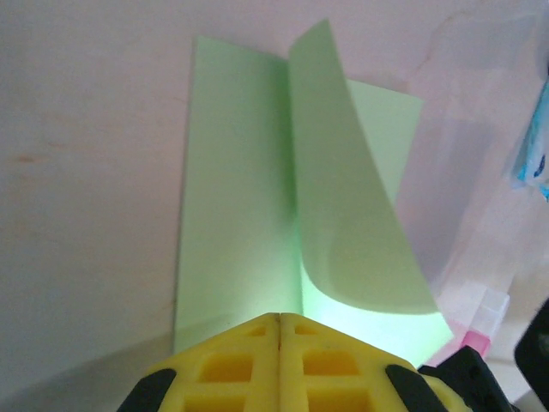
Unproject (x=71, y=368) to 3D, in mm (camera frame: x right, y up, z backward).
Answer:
(-43, -35, -71)

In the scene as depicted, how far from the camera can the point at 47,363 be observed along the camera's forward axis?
6.7cm

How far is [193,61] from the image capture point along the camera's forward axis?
0.229ft

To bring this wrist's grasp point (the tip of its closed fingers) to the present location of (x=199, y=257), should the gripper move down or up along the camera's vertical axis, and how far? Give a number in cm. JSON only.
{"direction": "up", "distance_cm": 2.2}

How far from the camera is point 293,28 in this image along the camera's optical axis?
0.281 feet

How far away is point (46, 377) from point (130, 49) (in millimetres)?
67

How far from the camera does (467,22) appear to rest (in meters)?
0.154

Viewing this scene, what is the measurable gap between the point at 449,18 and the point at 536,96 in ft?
0.719

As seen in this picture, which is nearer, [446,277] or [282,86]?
[282,86]

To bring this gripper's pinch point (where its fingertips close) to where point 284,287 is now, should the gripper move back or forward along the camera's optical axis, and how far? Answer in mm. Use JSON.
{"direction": "forward", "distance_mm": 21}

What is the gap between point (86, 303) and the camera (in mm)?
69

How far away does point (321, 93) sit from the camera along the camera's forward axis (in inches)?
3.35

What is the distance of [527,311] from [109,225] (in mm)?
750

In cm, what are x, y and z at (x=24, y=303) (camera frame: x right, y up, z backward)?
(-4.6, -1.8, -6.1)

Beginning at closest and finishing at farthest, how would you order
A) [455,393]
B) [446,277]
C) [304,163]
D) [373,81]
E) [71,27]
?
[71,27] < [304,163] < [373,81] < [455,393] < [446,277]

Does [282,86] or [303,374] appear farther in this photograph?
[282,86]

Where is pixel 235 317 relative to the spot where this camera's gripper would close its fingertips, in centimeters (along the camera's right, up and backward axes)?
(-1.4, 0.1, -0.9)

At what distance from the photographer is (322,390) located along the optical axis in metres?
0.058

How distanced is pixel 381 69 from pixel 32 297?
0.388 feet

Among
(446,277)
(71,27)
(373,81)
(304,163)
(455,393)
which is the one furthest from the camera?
(446,277)

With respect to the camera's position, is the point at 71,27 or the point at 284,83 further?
the point at 284,83

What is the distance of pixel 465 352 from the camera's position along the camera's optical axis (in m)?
0.183

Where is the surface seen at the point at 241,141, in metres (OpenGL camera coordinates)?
(-0.008, 0.016, -0.085)

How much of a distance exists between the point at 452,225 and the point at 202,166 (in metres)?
0.207

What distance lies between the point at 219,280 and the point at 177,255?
0.017 m

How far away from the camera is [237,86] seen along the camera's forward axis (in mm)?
79

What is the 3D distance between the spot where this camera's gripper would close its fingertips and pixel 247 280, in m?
0.018
